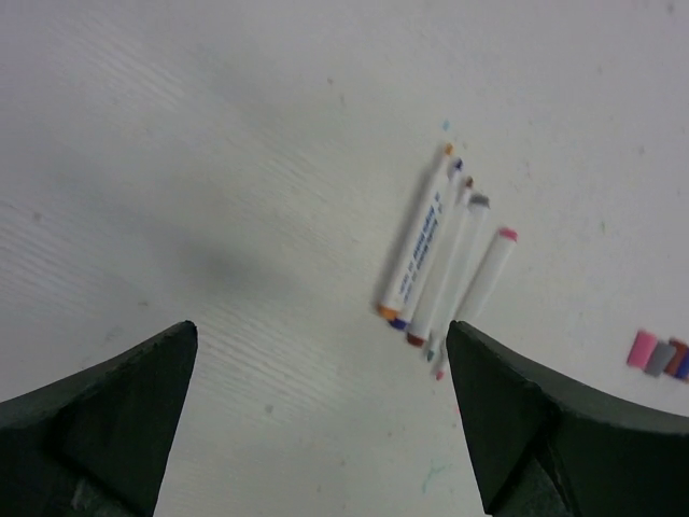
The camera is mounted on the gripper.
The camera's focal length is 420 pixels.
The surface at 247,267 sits 22.9 cm from the camera.
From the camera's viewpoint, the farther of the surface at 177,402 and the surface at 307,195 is the surface at 307,195.
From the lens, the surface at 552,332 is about 31.6 cm away.
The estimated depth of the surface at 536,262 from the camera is 30.0 cm.
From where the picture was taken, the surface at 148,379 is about 10.6 cm away.
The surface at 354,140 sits 23.9 cm from the camera.
